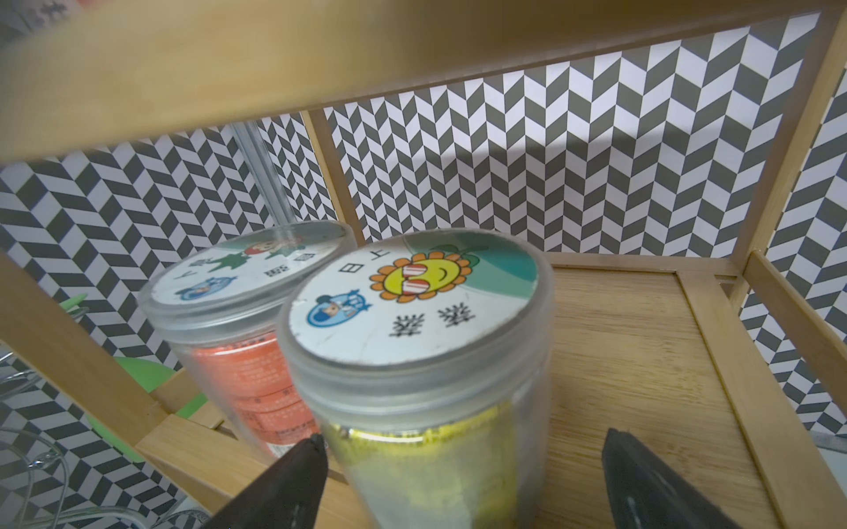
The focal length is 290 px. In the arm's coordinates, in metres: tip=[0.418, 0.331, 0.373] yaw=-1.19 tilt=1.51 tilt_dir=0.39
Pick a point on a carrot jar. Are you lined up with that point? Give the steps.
Carrot jar: at (237, 283)
Spot straight below the gripper: (449, 446)
Gap right in the picture ≈ -0.073 m
Gap up in the picture ≈ 0.036 m
Picture right, in the arm's axes = (cos(yaw), sin(yaw)) = (cos(-1.19), sin(-1.19)) = (0.372, -0.928)
Picture up, in the arm's axes = (-sin(yaw), cos(yaw)) = (0.928, 0.372)
Move = gap right · picture right + gap up · picture up = -0.073 · (0.372, -0.928) + 0.036 · (0.928, 0.372) = (0.006, 0.081) m
Goal = tip + move = (0.418, 0.331) + (0.006, 0.081) = (0.424, 0.412) m
Length of the move = √(0.006² + 0.081²) = 0.081 m
Lined up (within 0.02 m)? 0.081 ≥ 0.02, so no
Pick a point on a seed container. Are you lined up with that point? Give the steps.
Seed container: at (412, 298)
Spot straight below the gripper: (449, 446)
Gap right in the picture ≈ -0.003 m
Gap up in the picture ≈ 0.013 m
Picture right, in the arm's axes = (cos(yaw), sin(yaw)) = (cos(-1.19), sin(-1.19)) = (0.372, -0.928)
Picture up, in the arm's axes = (-sin(yaw), cos(yaw)) = (0.928, 0.372)
Move = gap right · picture right + gap up · picture up = -0.003 · (0.372, -0.928) + 0.013 · (0.928, 0.372) = (0.011, 0.008) m
Goal = tip + move = (0.418, 0.331) + (0.011, 0.008) = (0.429, 0.339) m
Length of the move = √(0.011² + 0.008²) = 0.014 m
Lined up (within 0.02 m)? 0.014 < 0.02, so yes
